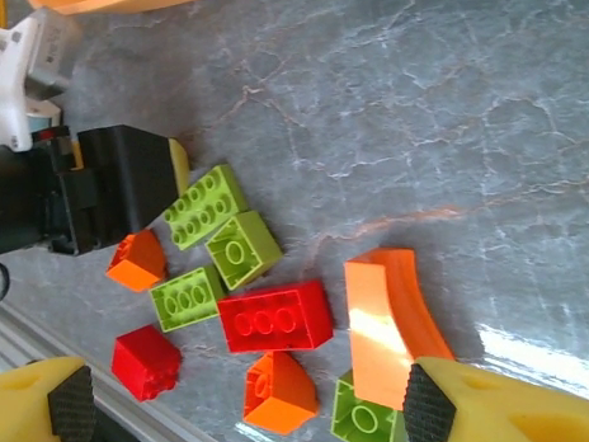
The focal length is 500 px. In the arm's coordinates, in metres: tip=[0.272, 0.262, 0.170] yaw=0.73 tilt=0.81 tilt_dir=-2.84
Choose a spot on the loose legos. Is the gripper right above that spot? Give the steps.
Loose legos: pixel (273, 318)
Where the gripper would land: (505, 239)
Error right in the image: about -0.105 m
Error up in the image: about -0.058 m
Image right, in the arm's axes = (cos(yaw), sin(yaw)) = (cos(0.73), sin(0.73)) = (0.745, 0.667)
Image up, in the arm's axes = (-sin(yaw), cos(yaw)) = (-0.667, 0.745)
Move = error right * image right + error up * image up = -0.105 * (0.745, 0.667) + (-0.058) * (-0.667, 0.745) = (-0.040, -0.113) m
New position = tip + move = (0.272, 0.262) + (-0.040, -0.113) = (0.232, 0.149) m
Length of the move = sqrt((-0.040)^2 + (-0.113)^2) = 0.120 m
Lined up (within 0.02 m)? 0.120 >= 0.02, so no
